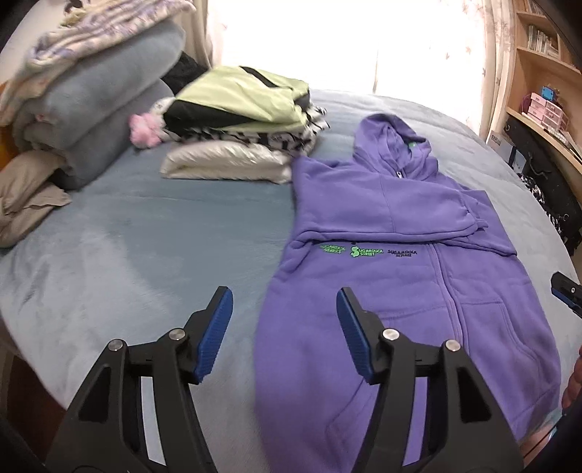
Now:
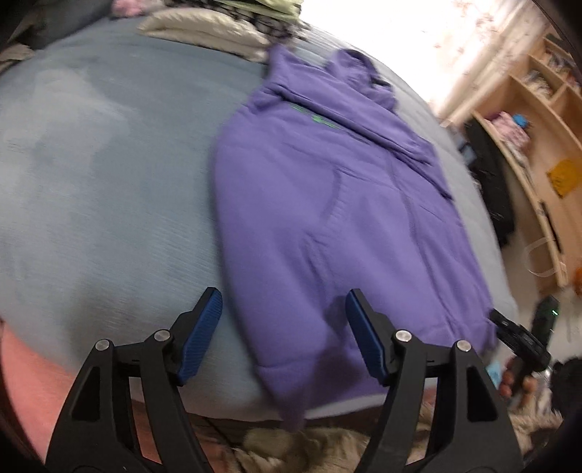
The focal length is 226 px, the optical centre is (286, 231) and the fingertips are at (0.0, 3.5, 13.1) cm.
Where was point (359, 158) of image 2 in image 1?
[403, 283]
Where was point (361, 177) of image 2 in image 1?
[405, 314]
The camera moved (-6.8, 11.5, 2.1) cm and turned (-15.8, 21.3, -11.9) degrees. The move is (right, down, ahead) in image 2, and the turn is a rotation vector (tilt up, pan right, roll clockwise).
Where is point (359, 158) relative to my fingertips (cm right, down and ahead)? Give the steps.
Same point in image 1: (403, 283)
Lens distortion: too large to triangulate
Estimated depth ≈ 29.8 cm
Right of the camera ≈ 10.4 cm
Down from the camera ≈ -10.5 cm
Offset = (right, down, depth) − fingertips = (10.4, -10.5, 29.8) − (0.0, 3.5, 13.1) = (10.4, -14.0, 16.7) cm
Is that point where the fingertips would close? no
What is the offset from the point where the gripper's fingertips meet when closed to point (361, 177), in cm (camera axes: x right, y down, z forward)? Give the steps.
Same point in image 1: (405, 314)
Lens distortion: too large to triangulate
Estimated depth ≈ 26.4 cm
Right of the camera ≈ 9.3 cm
Down from the camera ≈ -6.7 cm
Offset = (right, down, depth) − fingertips = (9.3, -6.7, 26.4) − (0.0, 3.5, 13.1) = (9.3, -10.2, 13.3) cm
Is that point where the fingertips would close? no
